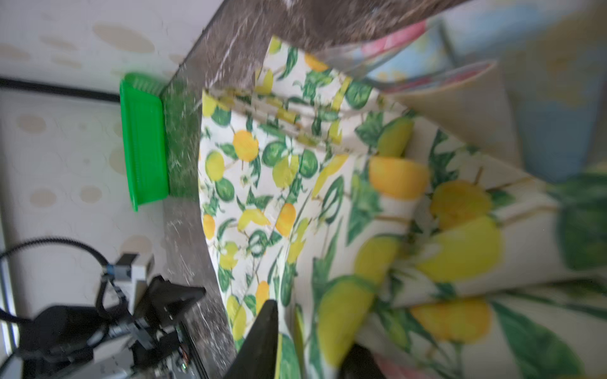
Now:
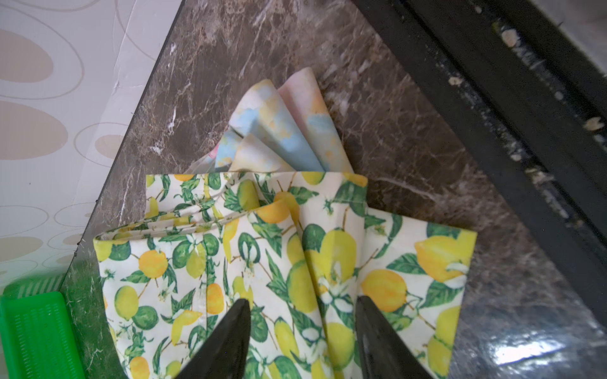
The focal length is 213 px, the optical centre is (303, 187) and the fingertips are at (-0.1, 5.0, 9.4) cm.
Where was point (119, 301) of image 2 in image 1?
[209, 162]
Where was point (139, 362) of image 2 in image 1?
[209, 220]
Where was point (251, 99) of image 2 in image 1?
out of view
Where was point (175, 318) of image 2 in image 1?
[247, 209]
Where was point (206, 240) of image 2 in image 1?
[305, 157]
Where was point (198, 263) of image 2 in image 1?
[286, 174]
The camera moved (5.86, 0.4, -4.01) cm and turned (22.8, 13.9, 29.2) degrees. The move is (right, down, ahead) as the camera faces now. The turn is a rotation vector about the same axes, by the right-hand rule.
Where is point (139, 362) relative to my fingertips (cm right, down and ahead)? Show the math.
In image 1: (209, 220)
Lens distortion: small, but non-square pixels can throw off triangulation
Estimated depth ≈ 17.3 cm
Right of the camera ≈ -13.4 cm
Down from the camera ≈ 13.3 cm
Offset = (right, down, depth) − fingertips = (-13.4, 13.3, 17.3) − (-0.1, 5.0, 9.4) = (-13.3, 8.3, 7.9) cm
Would closing now pinch that exact spot? no
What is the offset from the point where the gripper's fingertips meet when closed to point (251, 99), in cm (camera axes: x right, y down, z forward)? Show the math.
In image 1: out of view, so can't triangulate
Estimated depth ≈ 13.1 cm
Right of the camera ≈ -3.2 cm
Down from the camera ≈ -5.1 cm
Offset = (right, down, depth) − fingertips = (-3.2, -5.1, 13.1) − (-0.1, 5.0, 9.4) = (-3.1, -10.1, 3.7) cm
Would closing now pinch that exact spot? no
